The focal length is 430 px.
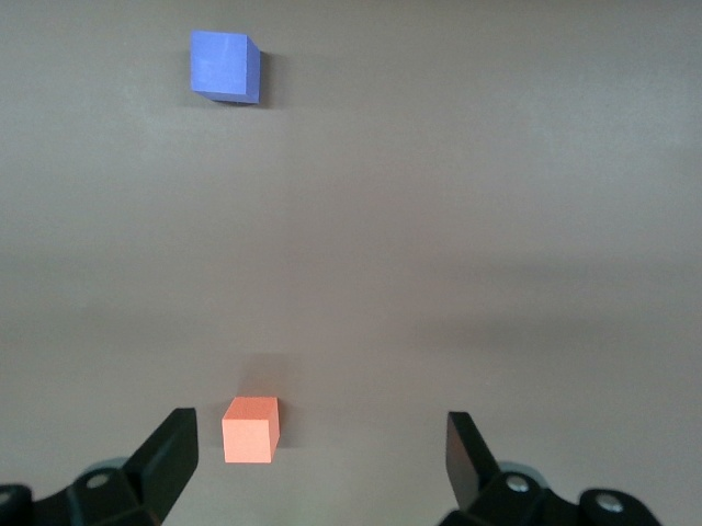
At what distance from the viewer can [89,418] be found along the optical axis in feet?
1.98

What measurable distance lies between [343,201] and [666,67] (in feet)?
1.36

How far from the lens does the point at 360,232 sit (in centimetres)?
54.3

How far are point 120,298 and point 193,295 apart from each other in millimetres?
100

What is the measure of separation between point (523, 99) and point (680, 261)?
0.979 ft

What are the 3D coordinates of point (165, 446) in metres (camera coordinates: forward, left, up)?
(0.123, 0.055, -0.053)

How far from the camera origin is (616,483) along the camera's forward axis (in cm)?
62.0

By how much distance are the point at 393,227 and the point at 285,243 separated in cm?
13.9

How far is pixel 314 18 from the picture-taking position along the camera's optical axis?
490 mm

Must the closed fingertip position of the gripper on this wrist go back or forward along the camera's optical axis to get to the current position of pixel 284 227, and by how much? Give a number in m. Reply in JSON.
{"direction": "forward", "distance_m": 0.379}

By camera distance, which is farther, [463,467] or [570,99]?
[570,99]

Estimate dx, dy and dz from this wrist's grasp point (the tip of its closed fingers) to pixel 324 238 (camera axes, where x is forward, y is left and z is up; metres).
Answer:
(0.381, 0.027, 0.094)

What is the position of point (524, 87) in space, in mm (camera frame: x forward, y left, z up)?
(505, -205, 213)

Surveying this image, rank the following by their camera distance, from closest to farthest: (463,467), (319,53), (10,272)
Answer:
1. (463,467)
2. (319,53)
3. (10,272)

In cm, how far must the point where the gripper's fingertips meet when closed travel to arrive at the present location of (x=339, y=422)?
46.9

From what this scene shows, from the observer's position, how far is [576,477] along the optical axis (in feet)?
2.03

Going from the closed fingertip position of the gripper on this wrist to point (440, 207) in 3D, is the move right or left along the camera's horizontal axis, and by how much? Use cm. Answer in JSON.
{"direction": "right", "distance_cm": 12.0}

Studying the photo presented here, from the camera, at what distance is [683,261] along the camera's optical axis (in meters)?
0.55

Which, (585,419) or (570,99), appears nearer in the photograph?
(570,99)

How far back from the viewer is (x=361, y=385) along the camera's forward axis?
58.9cm

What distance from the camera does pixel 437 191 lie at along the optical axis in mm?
532

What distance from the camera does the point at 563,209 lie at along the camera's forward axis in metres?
0.54

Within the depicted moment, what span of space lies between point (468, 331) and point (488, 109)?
285 millimetres

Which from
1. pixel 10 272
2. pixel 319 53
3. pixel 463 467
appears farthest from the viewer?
pixel 10 272

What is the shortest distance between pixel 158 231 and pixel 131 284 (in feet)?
0.27

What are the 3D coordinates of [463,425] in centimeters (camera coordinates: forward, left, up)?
(13.4, -3.5, -5.1)

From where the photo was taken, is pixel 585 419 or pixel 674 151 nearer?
pixel 674 151
